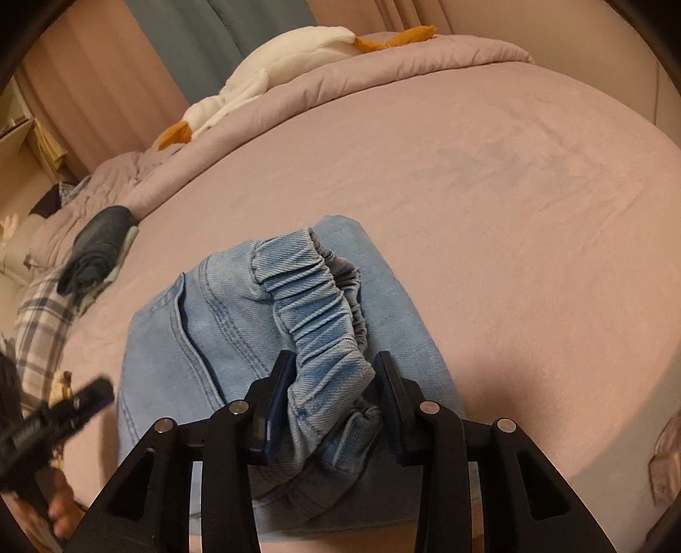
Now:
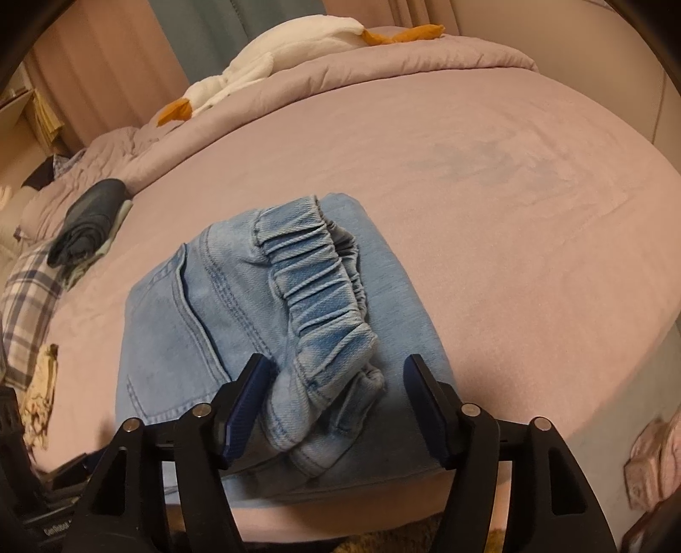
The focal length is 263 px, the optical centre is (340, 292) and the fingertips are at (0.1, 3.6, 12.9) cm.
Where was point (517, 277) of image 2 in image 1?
[539, 291]
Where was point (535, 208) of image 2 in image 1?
[551, 211]
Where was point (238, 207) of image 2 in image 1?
[239, 233]
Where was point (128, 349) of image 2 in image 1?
[128, 376]
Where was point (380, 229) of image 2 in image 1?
[383, 252]
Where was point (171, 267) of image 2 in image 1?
[170, 296]
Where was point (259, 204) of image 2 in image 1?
[259, 230]
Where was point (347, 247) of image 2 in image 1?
[348, 278]
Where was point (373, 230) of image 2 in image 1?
[375, 254]
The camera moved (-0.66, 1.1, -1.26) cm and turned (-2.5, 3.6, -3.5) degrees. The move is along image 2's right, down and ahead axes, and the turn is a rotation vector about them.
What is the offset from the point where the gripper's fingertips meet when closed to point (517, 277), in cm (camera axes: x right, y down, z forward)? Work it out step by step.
Match in image 1: (539, 291)
Lens distortion: too large to triangulate
Depth by eye ≈ 14.2 cm
Right of the camera ≈ 11.5 cm
Down from the camera ≈ -1.0 cm
From the fingertips = (right, down, depth) − fingertips = (11.5, -1.0, 14.2) − (0.1, 3.6, 12.9) = (11.4, -4.6, 1.3) cm
Would closing now pinch that exact spot? no
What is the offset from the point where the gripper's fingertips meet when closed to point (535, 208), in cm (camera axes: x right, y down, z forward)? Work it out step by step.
Match in image 1: (551, 211)
Lens distortion: too large to triangulate
Depth by eye ≈ 16.5 cm
Right of the camera ≈ 16.1 cm
Down from the camera ≈ -6.9 cm
From the fingertips = (right, down, depth) − fingertips = (16.1, -6.9, 16.5) − (0.1, 3.6, 12.9) = (16.0, -10.5, 3.6) cm
Would closing now pinch that exact spot? no
